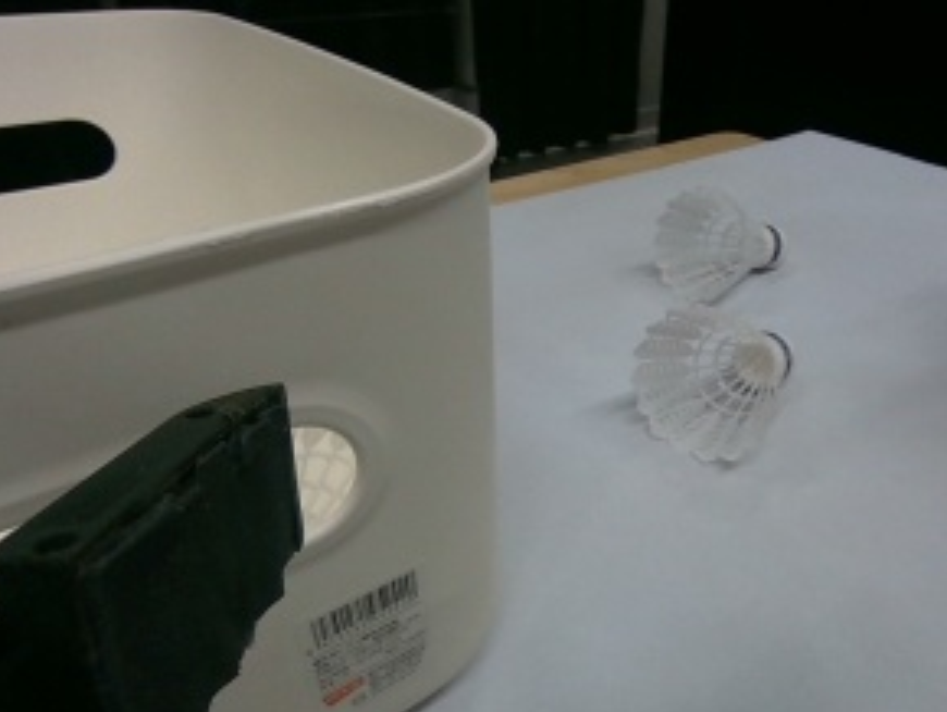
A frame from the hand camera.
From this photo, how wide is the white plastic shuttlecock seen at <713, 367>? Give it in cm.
7.0 centimeters wide.
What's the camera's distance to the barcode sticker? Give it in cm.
About 15.9 centimeters.
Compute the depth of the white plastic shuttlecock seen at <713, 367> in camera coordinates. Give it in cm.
It's roughly 30.6 centimeters from the lens.
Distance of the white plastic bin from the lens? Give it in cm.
Roughly 10.6 centimeters.
